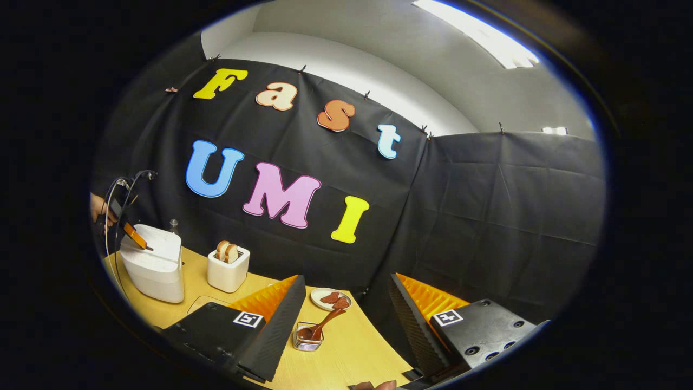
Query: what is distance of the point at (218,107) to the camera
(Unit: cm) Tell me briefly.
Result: It's about 65.4 cm away.
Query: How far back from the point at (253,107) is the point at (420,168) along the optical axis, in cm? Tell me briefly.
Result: 46.1 cm, approximately.
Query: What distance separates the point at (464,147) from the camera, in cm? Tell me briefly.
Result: About 96.0 cm.
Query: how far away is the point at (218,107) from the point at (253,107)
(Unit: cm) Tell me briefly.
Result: My estimate is 22.6 cm.
